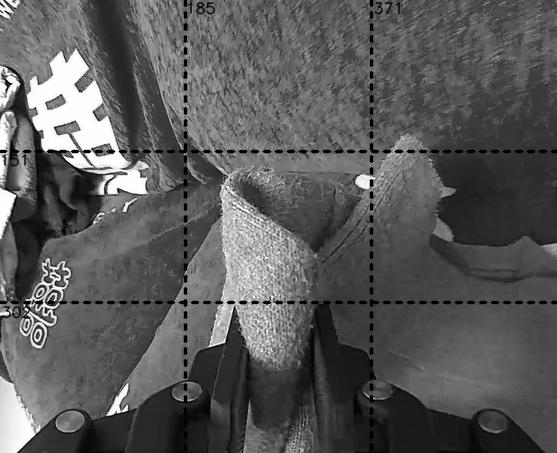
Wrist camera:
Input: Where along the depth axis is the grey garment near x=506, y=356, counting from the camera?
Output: 15.2 centimetres
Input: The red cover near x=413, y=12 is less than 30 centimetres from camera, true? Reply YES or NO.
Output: YES
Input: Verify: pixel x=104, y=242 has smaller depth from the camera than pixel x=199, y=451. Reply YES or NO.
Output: NO
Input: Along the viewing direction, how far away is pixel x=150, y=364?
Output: 38.6 centimetres
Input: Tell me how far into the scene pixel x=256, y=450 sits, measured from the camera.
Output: 9.6 centimetres
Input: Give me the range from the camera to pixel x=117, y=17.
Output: 33.4 centimetres
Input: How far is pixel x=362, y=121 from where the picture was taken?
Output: 24.7 centimetres
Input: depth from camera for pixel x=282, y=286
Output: 9.5 centimetres
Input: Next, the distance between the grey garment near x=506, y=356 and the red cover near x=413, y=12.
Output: 17.6 centimetres
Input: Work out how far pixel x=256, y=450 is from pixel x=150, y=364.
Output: 33.1 centimetres
